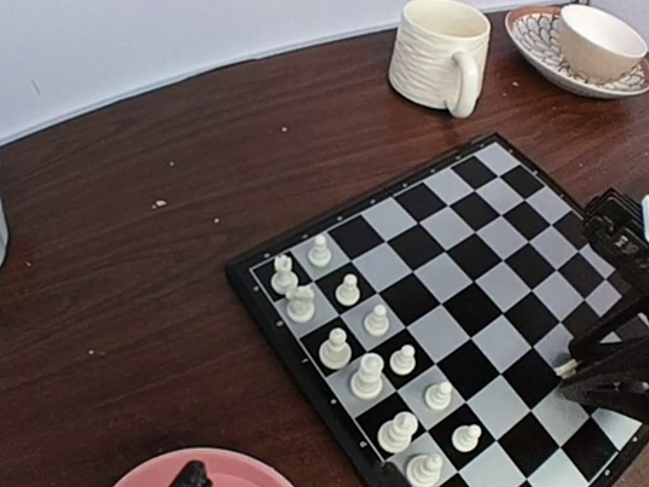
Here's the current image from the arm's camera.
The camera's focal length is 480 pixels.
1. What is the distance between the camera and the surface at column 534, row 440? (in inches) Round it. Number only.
10
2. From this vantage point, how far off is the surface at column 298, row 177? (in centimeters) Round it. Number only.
41
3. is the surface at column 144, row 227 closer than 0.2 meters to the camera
Nope.
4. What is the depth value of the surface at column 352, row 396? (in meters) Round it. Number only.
0.28
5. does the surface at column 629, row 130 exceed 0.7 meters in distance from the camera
Nope.
